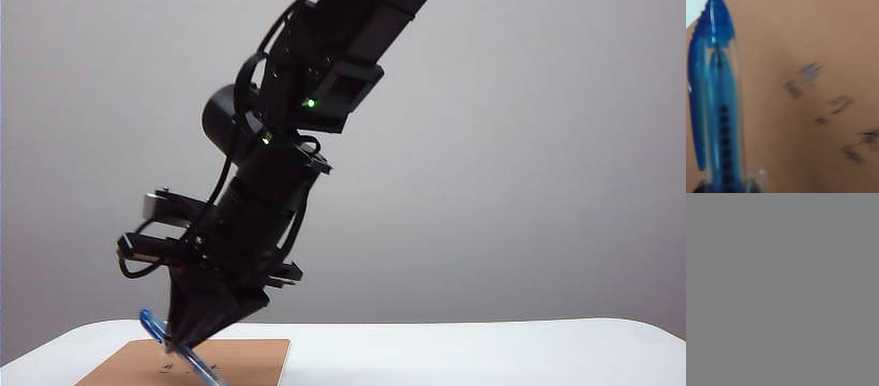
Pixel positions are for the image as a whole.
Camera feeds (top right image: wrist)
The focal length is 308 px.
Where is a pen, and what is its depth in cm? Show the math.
Position in the image: (715, 109)
Edge pixels: (690, 116), (737, 112)
Apparent size = √((737 − 690)² + (116 − 112)²) = 47 px
Actual size ≈ 1.4 cm
Depth = focal length × actual size ÷ apparent size = 308 × 1.4 ÷ 47 = 9.2 cm
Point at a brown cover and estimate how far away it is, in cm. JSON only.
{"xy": [857, 41], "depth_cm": 16.5}
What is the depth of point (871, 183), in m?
0.152
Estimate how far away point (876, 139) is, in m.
0.154
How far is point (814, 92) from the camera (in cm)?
16.6
